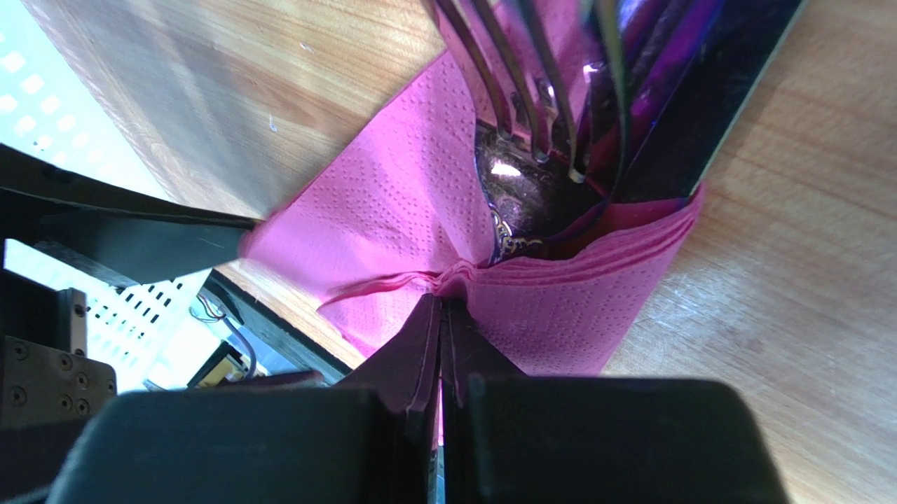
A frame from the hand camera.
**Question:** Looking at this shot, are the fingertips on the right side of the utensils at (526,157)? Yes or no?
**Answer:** no

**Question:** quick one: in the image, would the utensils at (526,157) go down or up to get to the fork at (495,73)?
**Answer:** up

